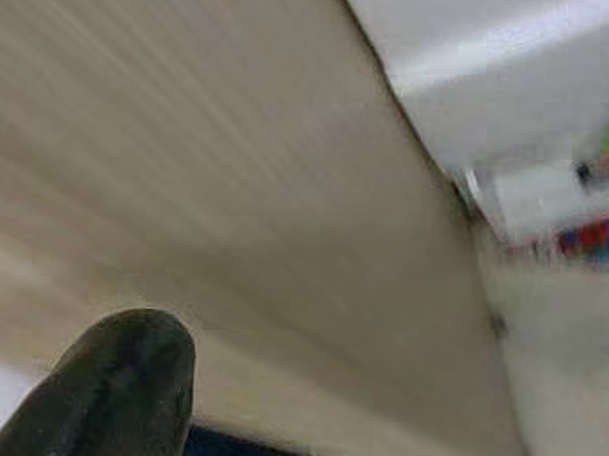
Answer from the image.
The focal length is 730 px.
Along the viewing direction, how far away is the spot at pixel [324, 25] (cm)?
About 42.2 cm.

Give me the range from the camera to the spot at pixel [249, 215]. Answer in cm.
It's about 25.9 cm away.

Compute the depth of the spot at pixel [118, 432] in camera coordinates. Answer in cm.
About 7.4 cm from the camera.

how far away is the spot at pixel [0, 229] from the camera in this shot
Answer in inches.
Maybe 5.8 in.

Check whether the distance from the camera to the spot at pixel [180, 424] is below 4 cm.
No

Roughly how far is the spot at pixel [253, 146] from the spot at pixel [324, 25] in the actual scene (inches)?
My estimate is 6.5 in.

